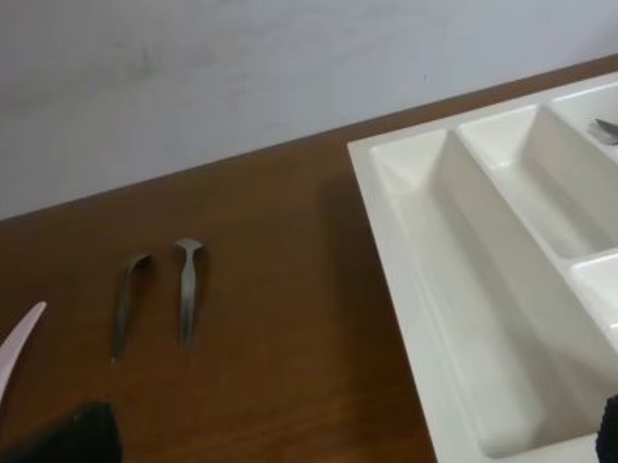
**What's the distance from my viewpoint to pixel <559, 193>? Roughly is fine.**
Depth: 16 inches.

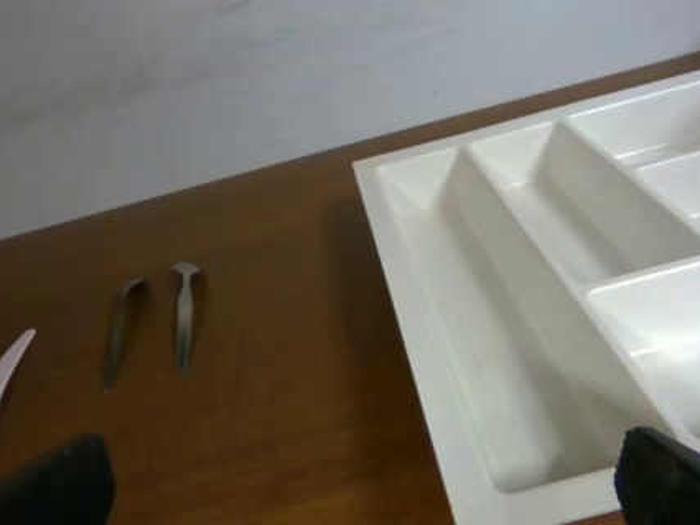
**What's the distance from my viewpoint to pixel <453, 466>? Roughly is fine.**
Depth: 8 inches.

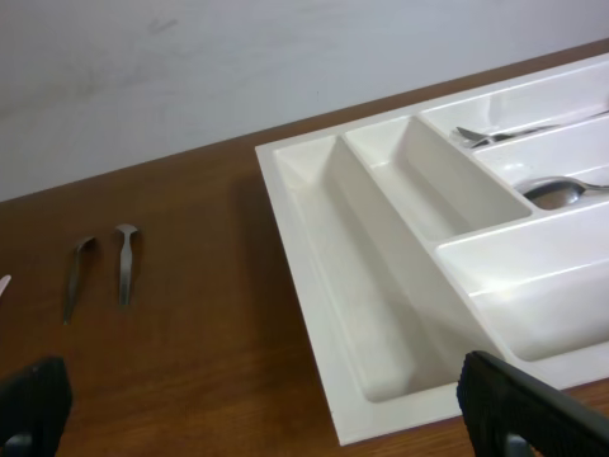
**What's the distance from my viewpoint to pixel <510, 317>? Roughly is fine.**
Depth: 11 inches.

